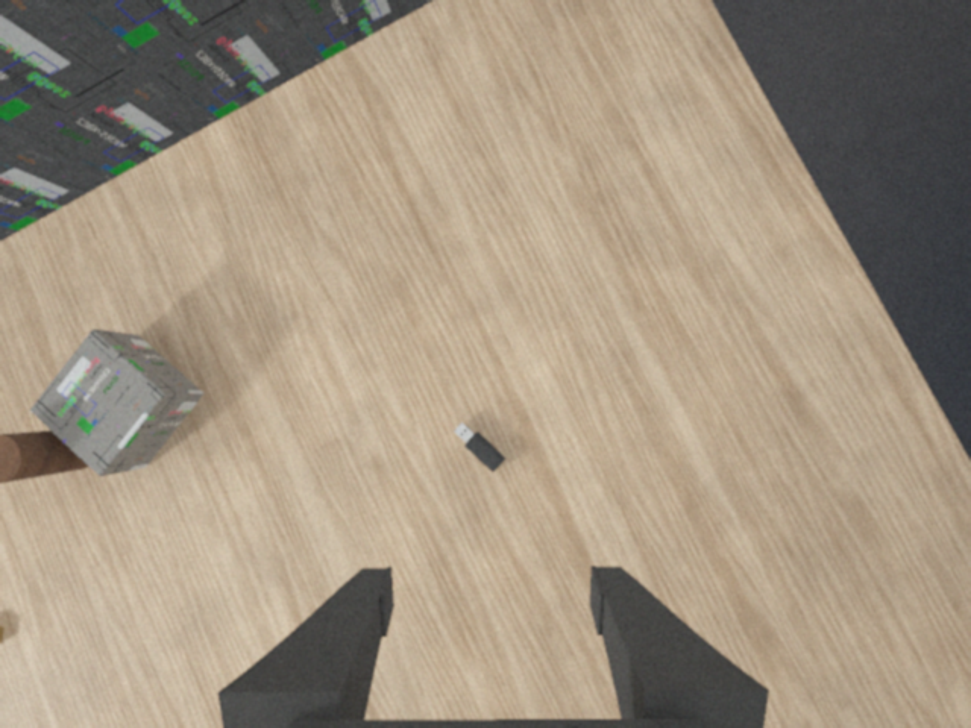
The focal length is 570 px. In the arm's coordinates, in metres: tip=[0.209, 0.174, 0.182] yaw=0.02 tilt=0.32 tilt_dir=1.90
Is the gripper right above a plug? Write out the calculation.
Plug: pixel (480, 448)
Going straight down, the gripper lands at: (522, 479)
Error right in the image ~ -0.029 m
Error up in the image ~ 0.023 m
Image right, in the arm's axes = (cos(yaw), sin(yaw)) = (cos(0.02), sin(0.02)) = (1.000, 0.020)
Image up, in the arm's axes = (-sin(yaw), cos(yaw)) = (-0.020, 1.000)
Move = error right * image right + error up * image up = -0.029 * (1.000, 0.020) + 0.023 * (-0.020, 1.000) = (-0.029, 0.022) m
Target = tip + move = (0.209, 0.174) + (-0.029, 0.022) = (0.180, 0.196) m
Distance to move = sqrt((-0.029)**2 + 0.022**2) = 0.036 m
Lined up (within 0.02 m)? 0.036 >= 0.02, so no
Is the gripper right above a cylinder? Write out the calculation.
Cylinder: pixel (35, 455)
Going straight down, the gripper lands at: (522, 479)
Error right in the image ~ -0.322 m
Error up in the image ~ 0.022 m
Image right, in the arm's axes = (cos(yaw), sin(yaw)) = (cos(0.02), sin(0.02)) = (1.000, 0.020)
Image up, in the arm's axes = (-sin(yaw), cos(yaw)) = (-0.020, 1.000)
Move = error right * image right + error up * image up = -0.322 * (1.000, 0.020) + 0.022 * (-0.020, 1.000) = (-0.322, 0.016) m
Target = tip + move = (0.209, 0.174) + (-0.322, 0.016) = (-0.113, 0.190) m
Distance to move = sqrt((-0.322)**2 + 0.016**2) = 0.322 m
Lined up (within 0.02 m)? 0.322 >= 0.02, so no
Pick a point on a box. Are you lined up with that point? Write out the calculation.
Box: pixel (116, 402)
Going straight down, the gripper lands at: (522, 479)
Error right in the image ~ -0.271 m
Error up in the image ~ 0.056 m
Image right, in the arm's axes = (cos(yaw), sin(yaw)) = (cos(0.02), sin(0.02)) = (1.000, 0.020)
Image up, in the arm's axes = (-sin(yaw), cos(yaw)) = (-0.020, 1.000)
Move = error right * image right + error up * image up = -0.271 * (1.000, 0.020) + 0.056 * (-0.020, 1.000) = (-0.272, 0.051) m
Target = tip + move = (0.209, 0.174) + (-0.272, 0.051) = (-0.063, 0.225) m
Distance to move = sqrt((-0.272)**2 + 0.051**2) = 0.277 m
Lined up (within 0.02 m)? 0.277 >= 0.02, so no
